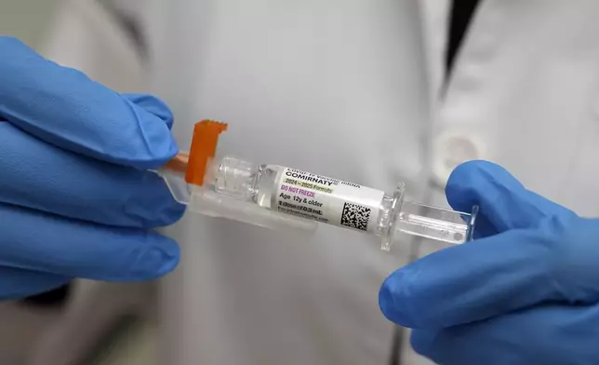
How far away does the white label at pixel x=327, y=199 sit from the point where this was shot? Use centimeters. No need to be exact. About 31 cm.
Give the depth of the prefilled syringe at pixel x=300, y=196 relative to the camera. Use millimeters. About 314 mm from the camera.
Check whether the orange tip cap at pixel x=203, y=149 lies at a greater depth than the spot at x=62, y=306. no
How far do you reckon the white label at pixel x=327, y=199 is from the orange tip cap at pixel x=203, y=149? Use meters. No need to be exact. They're about 0.04 m apart.
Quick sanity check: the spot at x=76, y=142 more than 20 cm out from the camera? yes
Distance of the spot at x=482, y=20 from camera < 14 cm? no
